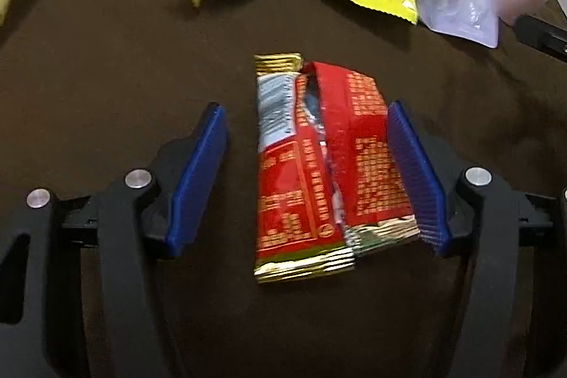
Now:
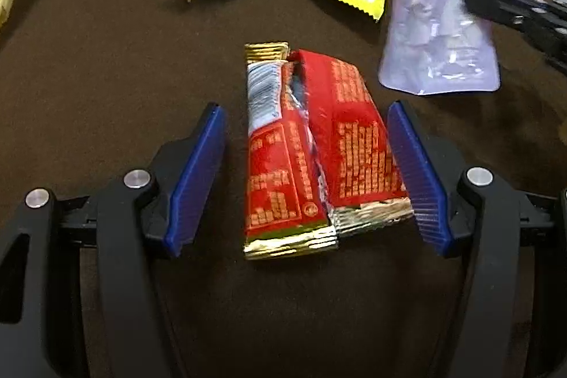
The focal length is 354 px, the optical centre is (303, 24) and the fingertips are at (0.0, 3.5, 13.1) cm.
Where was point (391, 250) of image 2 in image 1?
[408, 265]
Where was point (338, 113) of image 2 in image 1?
[355, 127]
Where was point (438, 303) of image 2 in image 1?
[444, 310]
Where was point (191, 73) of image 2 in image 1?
[199, 81]
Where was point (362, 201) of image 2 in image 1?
[381, 219]
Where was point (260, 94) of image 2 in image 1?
[271, 108]
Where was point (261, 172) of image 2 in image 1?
[273, 191]
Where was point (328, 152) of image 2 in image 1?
[345, 168]
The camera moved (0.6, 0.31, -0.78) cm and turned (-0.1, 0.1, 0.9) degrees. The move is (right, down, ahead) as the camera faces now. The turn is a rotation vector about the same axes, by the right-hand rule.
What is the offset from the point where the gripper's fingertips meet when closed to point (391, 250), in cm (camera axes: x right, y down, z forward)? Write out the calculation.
Same point in image 1: (408, 265)
Lens distortion: too large to triangulate
Depth by eye ≈ 13.2 cm
Right of the camera ≈ 4.0 cm
Down from the camera ≈ 10.1 cm
From the fingertips = (right, down, depth) - fingertips = (4.0, 10.1, 13.2) - (0.0, 3.5, 13.1) = (4.0, 6.6, 0.1) cm
Between the fingers? no
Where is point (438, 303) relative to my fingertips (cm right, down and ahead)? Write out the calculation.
Same point in image 1: (444, 310)
Lens distortion: too large to triangulate
Depth by eye ≈ 12.1 cm
Right of the camera ≈ 6.5 cm
Down from the camera ≈ 13.4 cm
From the fingertips = (right, down, depth) - fingertips = (6.5, 13.4, 12.1) - (0.0, 3.5, 13.1) = (6.5, 9.9, -1.0) cm
Between the fingers? no
